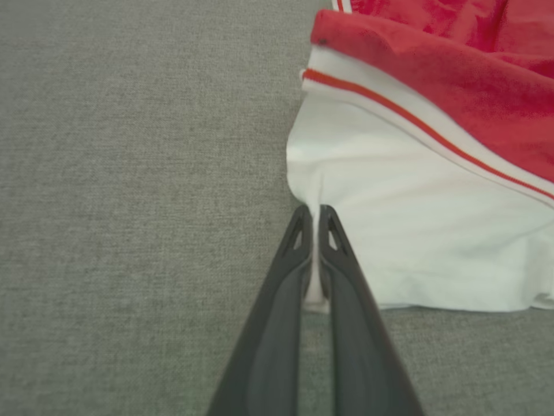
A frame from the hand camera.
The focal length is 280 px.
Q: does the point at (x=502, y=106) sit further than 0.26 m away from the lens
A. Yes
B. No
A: B. No
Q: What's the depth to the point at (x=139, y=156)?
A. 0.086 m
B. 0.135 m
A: B. 0.135 m
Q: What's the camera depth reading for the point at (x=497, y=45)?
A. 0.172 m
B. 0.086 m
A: A. 0.172 m
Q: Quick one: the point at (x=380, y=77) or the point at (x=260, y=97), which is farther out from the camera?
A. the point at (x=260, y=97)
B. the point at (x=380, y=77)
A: A. the point at (x=260, y=97)
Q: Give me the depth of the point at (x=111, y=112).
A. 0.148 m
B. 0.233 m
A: A. 0.148 m
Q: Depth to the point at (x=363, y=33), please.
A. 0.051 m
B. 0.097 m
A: B. 0.097 m
